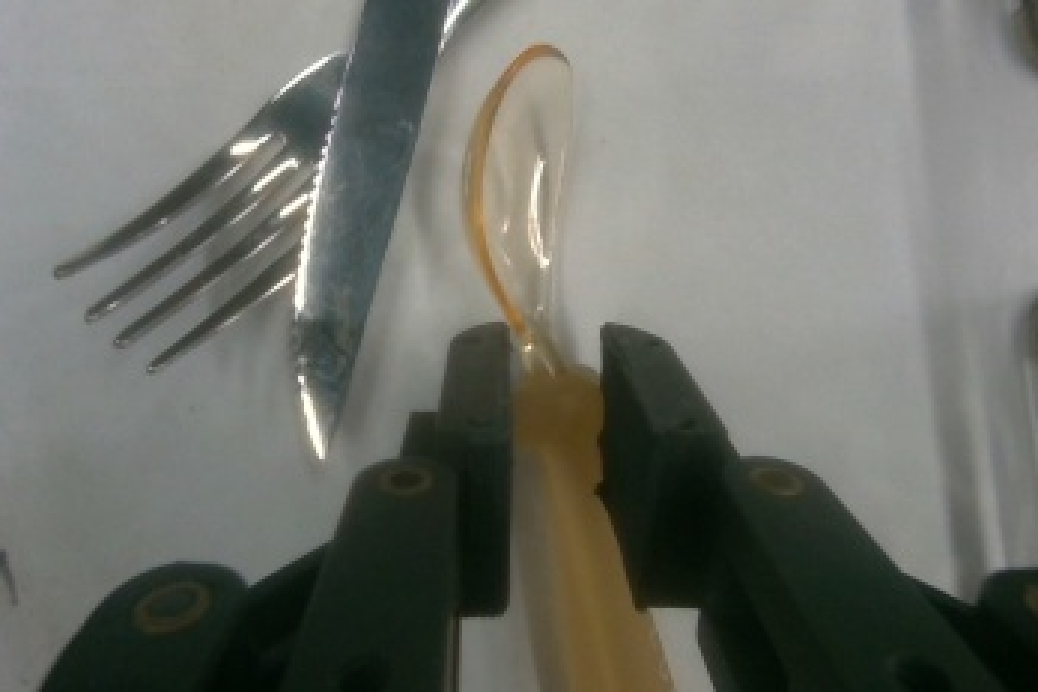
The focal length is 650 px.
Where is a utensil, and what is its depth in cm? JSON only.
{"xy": [389, 70], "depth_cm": 11.1}
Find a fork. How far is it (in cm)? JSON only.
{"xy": [255, 177], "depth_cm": 10.9}
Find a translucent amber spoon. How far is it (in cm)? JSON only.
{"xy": [514, 237], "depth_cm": 10.5}
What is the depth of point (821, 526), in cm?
6.1
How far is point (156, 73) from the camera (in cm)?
10.9
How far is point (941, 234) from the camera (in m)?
0.13
